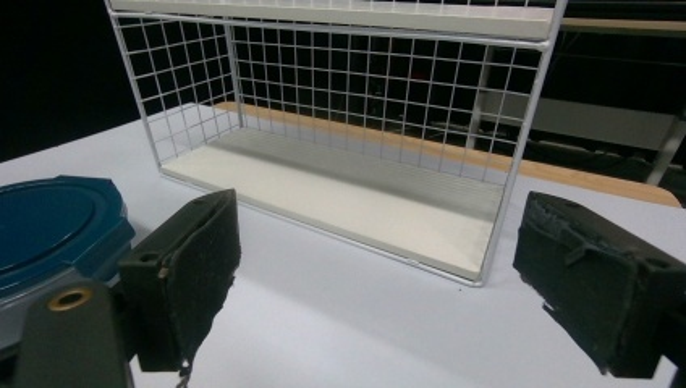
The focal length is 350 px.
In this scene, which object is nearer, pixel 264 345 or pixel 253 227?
pixel 264 345

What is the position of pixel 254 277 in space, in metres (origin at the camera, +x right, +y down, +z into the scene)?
(-0.074, 0.071, 0.301)

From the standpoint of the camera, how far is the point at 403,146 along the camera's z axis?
508mm

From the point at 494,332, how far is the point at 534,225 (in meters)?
0.202

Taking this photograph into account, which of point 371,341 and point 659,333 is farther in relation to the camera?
point 371,341

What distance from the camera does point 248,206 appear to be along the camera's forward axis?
0.389 meters

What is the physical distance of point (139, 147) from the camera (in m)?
0.514

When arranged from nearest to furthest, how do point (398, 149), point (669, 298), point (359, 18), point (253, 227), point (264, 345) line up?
point (669, 298)
point (359, 18)
point (264, 345)
point (253, 227)
point (398, 149)

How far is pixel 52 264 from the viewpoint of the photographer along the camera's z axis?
220 millimetres

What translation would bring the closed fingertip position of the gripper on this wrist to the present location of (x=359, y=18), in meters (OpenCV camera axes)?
(0.003, -0.120, 0.109)

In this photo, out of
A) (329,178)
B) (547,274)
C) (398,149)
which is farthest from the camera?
(398,149)

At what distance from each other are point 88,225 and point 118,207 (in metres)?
0.026

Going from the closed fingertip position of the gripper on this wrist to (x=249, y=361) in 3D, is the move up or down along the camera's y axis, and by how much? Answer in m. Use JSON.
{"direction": "down", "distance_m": 0.104}

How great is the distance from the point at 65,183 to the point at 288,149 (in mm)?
255

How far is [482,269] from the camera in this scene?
0.287 metres

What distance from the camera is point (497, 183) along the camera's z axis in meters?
0.425

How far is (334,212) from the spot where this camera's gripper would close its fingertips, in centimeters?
25.0

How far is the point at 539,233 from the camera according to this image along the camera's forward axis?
8.6cm

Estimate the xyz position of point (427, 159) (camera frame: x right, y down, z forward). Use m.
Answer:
(0.117, -0.048, 0.475)

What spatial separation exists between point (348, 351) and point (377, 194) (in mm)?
187

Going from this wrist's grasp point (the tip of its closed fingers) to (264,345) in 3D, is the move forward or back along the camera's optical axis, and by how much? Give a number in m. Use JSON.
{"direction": "forward", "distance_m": 0.133}

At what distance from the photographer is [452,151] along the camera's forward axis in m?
0.500

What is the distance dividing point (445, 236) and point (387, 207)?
6.9 cm

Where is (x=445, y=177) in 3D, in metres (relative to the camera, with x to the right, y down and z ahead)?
(0.125, -0.021, 0.422)

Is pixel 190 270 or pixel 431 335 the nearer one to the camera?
pixel 190 270

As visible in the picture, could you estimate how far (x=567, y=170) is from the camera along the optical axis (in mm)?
488

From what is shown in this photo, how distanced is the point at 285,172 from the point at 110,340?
1.266 ft
